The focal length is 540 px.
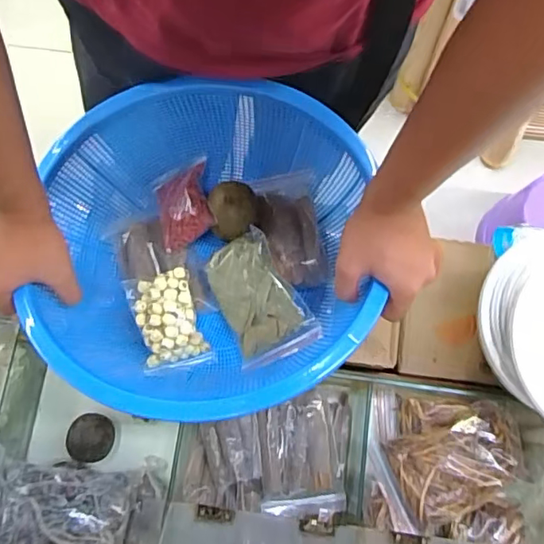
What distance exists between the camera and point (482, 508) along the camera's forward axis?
0.593 metres

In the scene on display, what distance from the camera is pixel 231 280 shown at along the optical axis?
1.863 feet

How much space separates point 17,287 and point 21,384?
196 mm

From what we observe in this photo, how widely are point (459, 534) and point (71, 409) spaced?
0.475 m

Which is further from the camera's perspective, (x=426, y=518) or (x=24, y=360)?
(x=24, y=360)

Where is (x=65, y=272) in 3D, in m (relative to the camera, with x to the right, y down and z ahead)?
(-0.198, 0.000, 0.523)

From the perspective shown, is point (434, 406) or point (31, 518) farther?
point (434, 406)

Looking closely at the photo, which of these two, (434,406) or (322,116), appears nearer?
(322,116)

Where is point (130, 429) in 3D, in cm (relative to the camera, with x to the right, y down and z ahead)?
(-17.7, 19.6, 67.8)

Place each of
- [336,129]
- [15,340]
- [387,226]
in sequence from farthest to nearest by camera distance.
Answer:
[15,340]
[336,129]
[387,226]

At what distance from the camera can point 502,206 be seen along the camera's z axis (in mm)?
1262

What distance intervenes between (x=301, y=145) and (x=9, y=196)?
0.290 metres

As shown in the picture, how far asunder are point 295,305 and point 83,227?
0.272m

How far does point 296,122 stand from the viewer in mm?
563

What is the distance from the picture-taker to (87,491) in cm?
52.6

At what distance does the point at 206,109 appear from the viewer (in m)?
0.577

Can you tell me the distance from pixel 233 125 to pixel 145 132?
0.095m

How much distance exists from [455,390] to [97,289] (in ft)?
1.456

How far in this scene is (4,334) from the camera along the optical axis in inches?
24.07

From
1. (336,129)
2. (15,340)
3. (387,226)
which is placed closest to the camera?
(387,226)

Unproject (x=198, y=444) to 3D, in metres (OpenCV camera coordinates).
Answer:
(-0.088, 0.205, 0.648)

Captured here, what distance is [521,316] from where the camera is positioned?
0.545 metres

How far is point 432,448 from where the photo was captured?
0.598m
